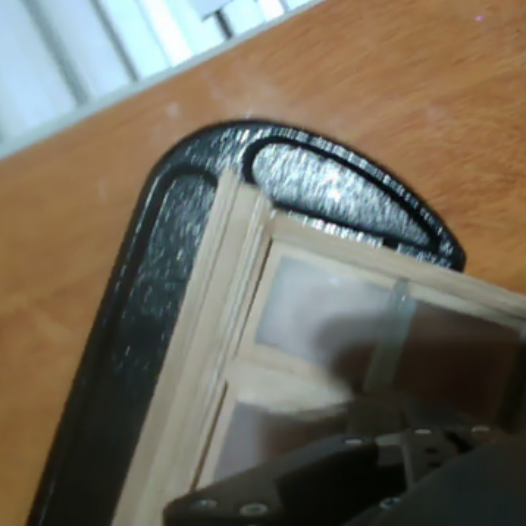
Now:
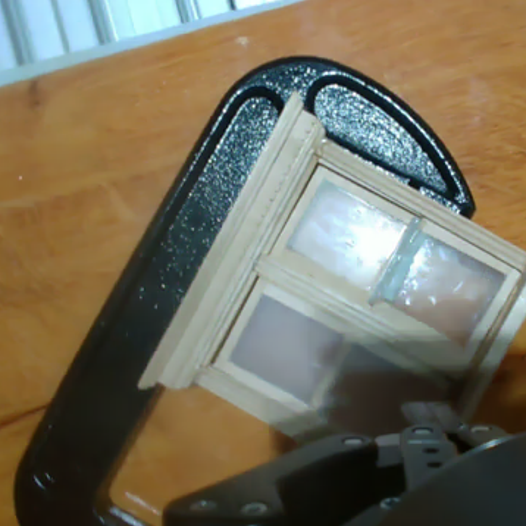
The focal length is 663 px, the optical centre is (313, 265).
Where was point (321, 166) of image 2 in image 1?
[276, 242]
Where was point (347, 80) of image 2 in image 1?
[285, 138]
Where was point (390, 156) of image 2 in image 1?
[354, 214]
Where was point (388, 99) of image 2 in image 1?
[338, 150]
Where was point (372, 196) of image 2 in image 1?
[343, 266]
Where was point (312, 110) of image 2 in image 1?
[251, 180]
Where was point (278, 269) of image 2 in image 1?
[249, 370]
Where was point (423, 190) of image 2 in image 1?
[401, 247]
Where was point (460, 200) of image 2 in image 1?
[447, 251]
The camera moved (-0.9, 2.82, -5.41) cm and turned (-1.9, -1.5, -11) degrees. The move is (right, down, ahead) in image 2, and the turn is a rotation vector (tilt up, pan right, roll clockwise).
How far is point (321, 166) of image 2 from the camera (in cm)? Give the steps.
Same point in image 1: (276, 242)
Lens distortion: small
Without the rotation = (276, 242) rotated by (1.9, 1.5, 11) degrees = (300, 215)
Disparity in y = 215 - 166 = 49 px
Pixels from centre = 215 - 265 = -50 px
Depth = (focal length · move down - pixels from centre · move ahead) / disparity = (663 · 2.82 - (-50) · (-5.41)) / 49 = (1869.66 - 270.5) / 49 = 1599.16 / 49 = 32.6 cm
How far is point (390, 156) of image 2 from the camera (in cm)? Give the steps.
Same point in image 1: (354, 214)
Lens distortion: small
Without the rotation = (354, 214) rotated by (1.9, 1.5, 11) degrees = (383, 202)
Disparity in y = 202 - 156 = 46 px
Pixels from centre = 202 - 265 = -63 px
Depth = (focal length · move down - pixels from centre · move ahead) / disparity = (663 · 2.82 - (-63) · (-5.41)) / 46 = (1869.66 - 340.83) / 46 = 1528.83 / 46 = 33.2 cm
